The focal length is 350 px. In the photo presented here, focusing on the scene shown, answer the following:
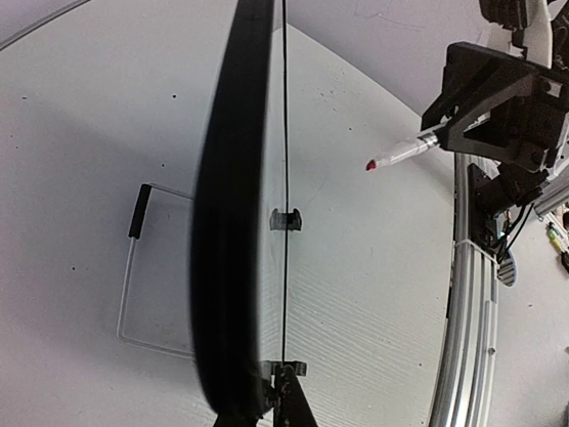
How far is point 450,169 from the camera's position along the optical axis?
2.051 feet

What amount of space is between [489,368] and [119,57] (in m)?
0.68

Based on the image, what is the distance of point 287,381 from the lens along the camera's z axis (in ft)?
0.27

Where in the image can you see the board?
(241,186)

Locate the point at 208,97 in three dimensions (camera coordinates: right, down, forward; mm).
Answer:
(-99, -151, 430)

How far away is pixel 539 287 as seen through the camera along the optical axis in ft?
1.96

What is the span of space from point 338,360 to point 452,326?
0.20 m

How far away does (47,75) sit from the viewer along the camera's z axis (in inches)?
13.28

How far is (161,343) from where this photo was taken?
274 mm

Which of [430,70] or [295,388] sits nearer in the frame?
[295,388]

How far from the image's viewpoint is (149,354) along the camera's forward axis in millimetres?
265

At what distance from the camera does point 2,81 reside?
0.995ft

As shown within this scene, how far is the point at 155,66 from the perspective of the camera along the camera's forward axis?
0.42 metres

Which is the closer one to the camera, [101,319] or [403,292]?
[101,319]

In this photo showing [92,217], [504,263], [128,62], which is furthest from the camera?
[504,263]

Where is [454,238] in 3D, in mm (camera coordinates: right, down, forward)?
(281, 42, 529)

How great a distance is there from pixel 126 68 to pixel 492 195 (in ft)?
2.04

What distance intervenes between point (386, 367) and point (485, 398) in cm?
18.8
